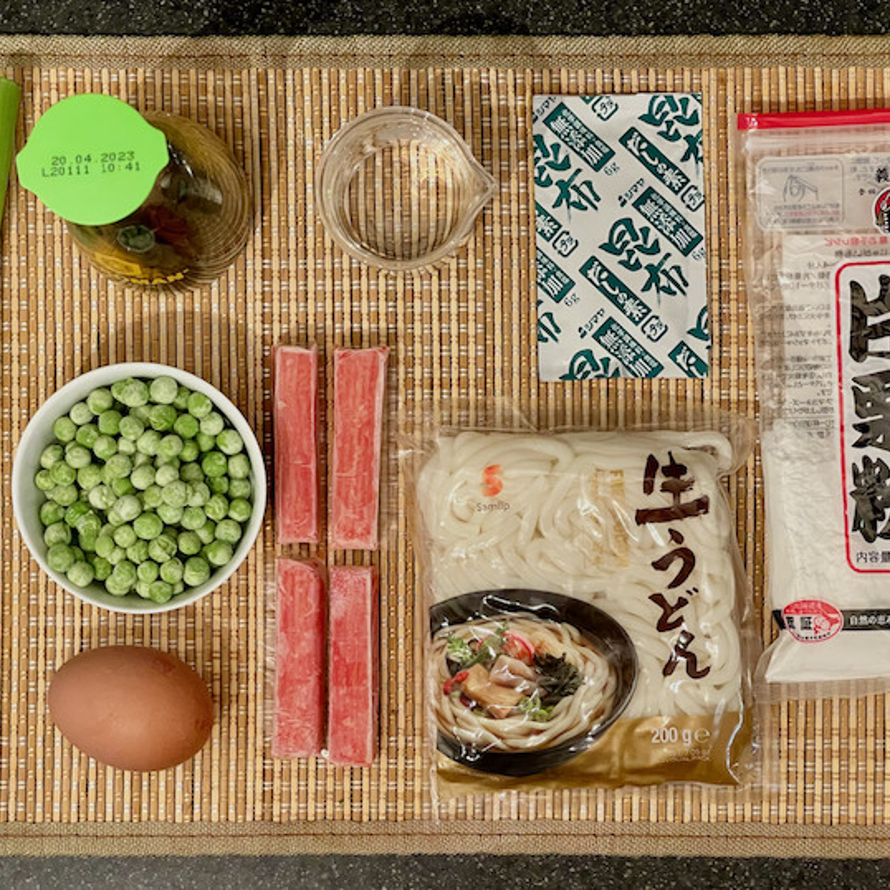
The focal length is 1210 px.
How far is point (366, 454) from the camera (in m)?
0.444
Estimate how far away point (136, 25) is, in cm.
45.8
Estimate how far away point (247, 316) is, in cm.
45.6
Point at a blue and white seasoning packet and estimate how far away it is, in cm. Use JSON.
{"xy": [621, 235], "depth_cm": 45.2}
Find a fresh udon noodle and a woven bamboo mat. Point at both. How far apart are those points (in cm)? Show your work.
Fresh udon noodle: at (593, 541), depth ≈ 43.3 cm
Woven bamboo mat: at (435, 356), depth ≈ 45.6 cm
Difference in the image plane ≈ 8.9 cm
Depth difference = 45.6 - 43.3 = 2.3 cm
Distance = √(difference in the image plane² + depth difference²) = √(8.9² + 2.3²) = 9.2 cm
